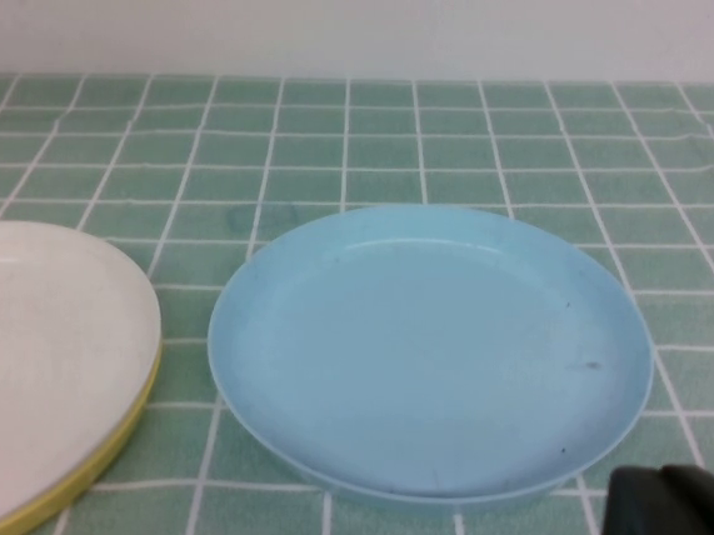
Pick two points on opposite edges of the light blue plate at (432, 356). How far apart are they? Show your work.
Actual span ~ 18.6 cm
Edge pixels: (208, 339), (652, 376)
Span in the image = sqrt((652 - 208)**2 + (376 - 339)**2) = 446 px
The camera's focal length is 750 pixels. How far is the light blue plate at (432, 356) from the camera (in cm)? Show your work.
Distance from the camera = focal length * actual span / span in the image = 750 * 18.6 / 446 = 31.3 cm
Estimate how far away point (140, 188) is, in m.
0.438
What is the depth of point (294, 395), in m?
0.321
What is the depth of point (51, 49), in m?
0.524
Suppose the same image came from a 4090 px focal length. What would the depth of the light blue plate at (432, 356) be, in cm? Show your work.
Distance from the camera = focal length * actual span / span in the image = 4090 * 18.6 / 446 = 170.6 cm
